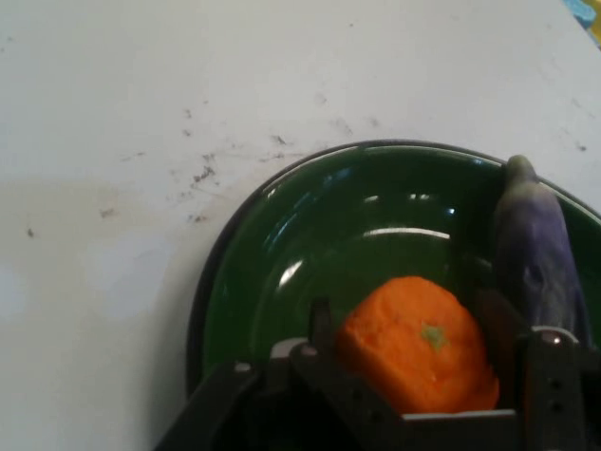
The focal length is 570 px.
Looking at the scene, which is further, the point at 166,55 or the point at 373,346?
the point at 166,55

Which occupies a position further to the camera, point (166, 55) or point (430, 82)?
point (430, 82)

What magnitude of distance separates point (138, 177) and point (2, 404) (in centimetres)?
10.9

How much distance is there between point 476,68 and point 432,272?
7.33 inches

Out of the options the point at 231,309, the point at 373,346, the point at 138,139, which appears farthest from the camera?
the point at 138,139

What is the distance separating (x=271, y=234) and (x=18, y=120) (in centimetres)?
12.9

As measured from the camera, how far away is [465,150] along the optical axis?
10.98 inches

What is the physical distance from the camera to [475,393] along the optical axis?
0.587 feet

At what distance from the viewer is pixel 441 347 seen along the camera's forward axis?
185 millimetres

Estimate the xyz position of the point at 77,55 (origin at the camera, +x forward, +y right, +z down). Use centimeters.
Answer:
(29.6, -11.4, -8.7)

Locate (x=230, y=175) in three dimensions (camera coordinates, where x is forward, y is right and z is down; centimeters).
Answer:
(27.4, -3.4, -2.4)

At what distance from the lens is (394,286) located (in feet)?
0.647

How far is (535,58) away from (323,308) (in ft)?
1.089

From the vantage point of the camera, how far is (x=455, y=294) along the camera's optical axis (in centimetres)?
26.5

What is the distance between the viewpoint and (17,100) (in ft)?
0.878

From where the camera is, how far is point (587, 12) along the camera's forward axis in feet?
3.303

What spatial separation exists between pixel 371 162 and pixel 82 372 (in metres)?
0.148

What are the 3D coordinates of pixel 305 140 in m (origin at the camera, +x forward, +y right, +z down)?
(0.303, 0.003, -0.045)

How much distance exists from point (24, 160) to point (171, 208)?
65 mm

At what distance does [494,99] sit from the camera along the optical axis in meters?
0.374

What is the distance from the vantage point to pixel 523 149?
0.350m

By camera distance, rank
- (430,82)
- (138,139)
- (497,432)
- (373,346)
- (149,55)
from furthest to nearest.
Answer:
(430,82) > (149,55) > (138,139) > (373,346) > (497,432)

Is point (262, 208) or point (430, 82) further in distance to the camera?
point (430, 82)
